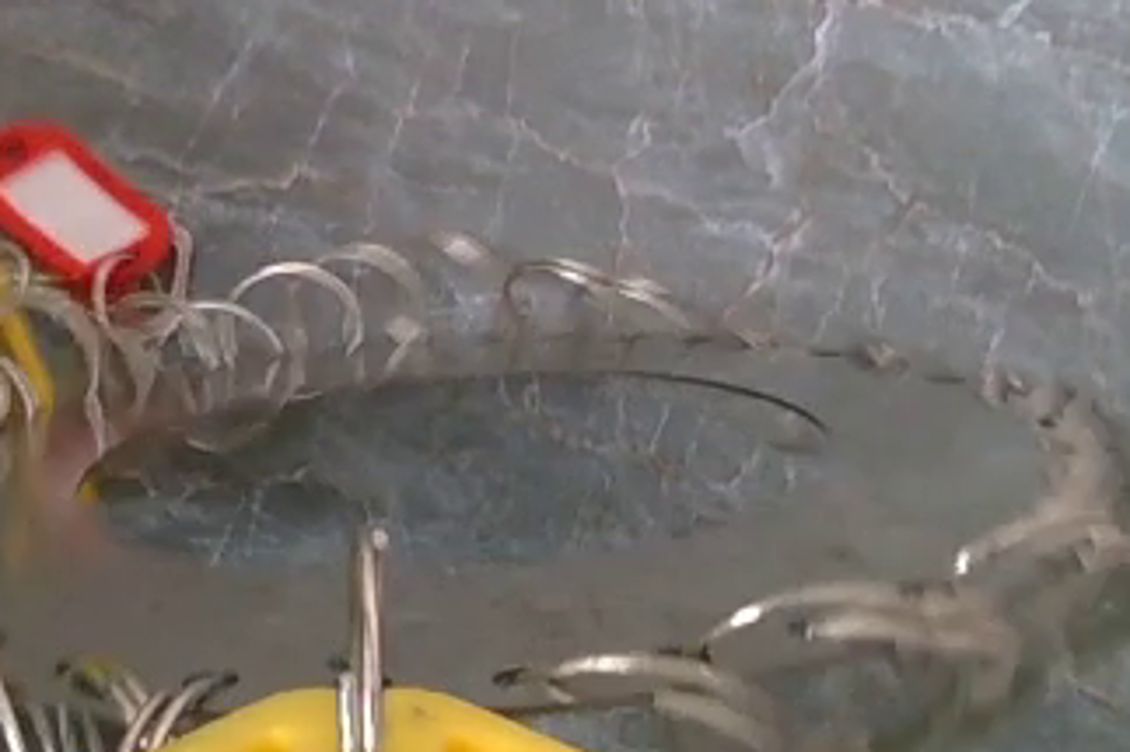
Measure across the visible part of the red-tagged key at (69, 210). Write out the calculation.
Real size ≈ 2.2 cm
Edges: (30, 257), (107, 166)
Size in the image = √((107 - 30)² + (257 - 166)²) = 119 px
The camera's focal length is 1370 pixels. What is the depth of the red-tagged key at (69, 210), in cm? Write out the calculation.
Distance = focal length × real size / size in the image = 1370 × 2.2 / 119 = 25.3 cm
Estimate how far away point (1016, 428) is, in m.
0.217
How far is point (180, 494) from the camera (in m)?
0.220
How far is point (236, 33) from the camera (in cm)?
27.2
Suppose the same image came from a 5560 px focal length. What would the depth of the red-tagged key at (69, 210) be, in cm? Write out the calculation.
Distance = focal length × real size / size in the image = 5560 × 2.2 / 119 = 102.8 cm
